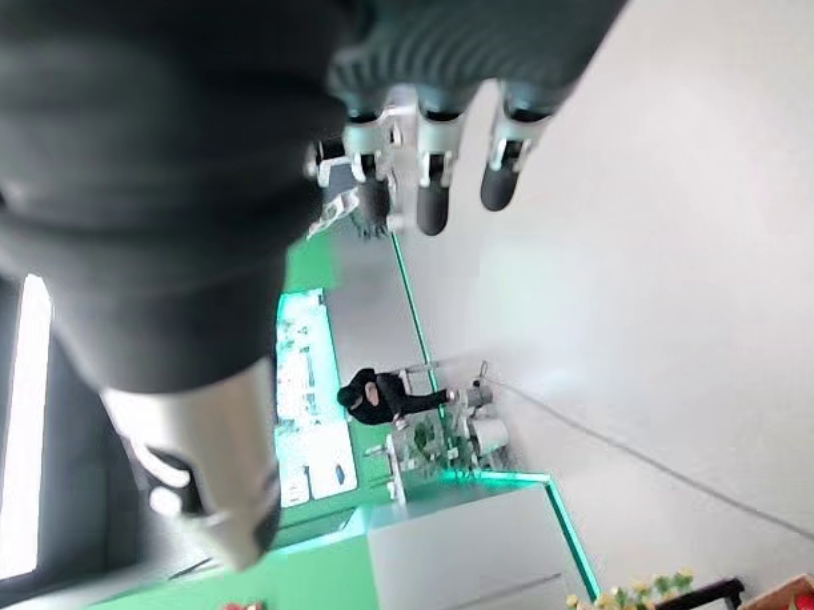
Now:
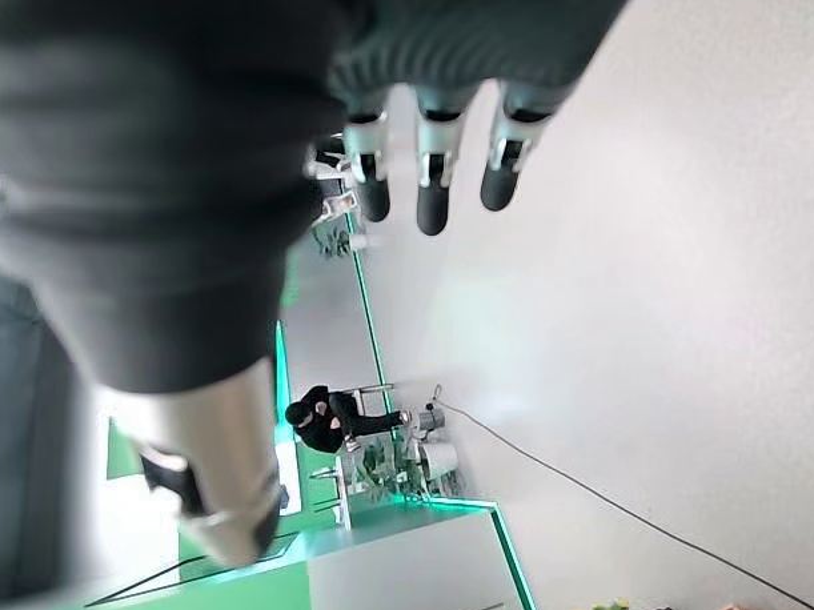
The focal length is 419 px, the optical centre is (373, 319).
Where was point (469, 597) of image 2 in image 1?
[527, 568]
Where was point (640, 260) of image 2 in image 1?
[696, 221]
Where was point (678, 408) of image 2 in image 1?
[743, 374]
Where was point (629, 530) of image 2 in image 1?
[692, 501]
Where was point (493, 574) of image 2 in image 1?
[550, 546]
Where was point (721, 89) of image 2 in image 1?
[776, 33]
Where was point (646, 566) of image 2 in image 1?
[711, 536]
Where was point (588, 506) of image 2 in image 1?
[647, 478]
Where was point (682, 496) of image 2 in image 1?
[749, 464]
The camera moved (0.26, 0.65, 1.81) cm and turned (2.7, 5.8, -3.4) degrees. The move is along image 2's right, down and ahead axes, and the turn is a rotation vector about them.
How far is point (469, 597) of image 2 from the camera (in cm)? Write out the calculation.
In image 1: (527, 568)
Lens distortion: small
With the camera's turn undone = (527, 568) rotated by (-2.7, -5.8, 3.4) degrees = (469, 595)
Disparity in y = 595 - 597 = -2 px, too small to triangulate
Estimated depth ~ 180.7 cm
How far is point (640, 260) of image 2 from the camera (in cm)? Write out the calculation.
In image 1: (696, 221)
Lens distortion: small
With the camera's turn undone = (696, 221) rotated by (-2.7, -5.8, 3.4) degrees = (635, 264)
Disparity in x = 635 - 640 = -5 px, too small to triangulate
Estimated depth ~ 92.7 cm
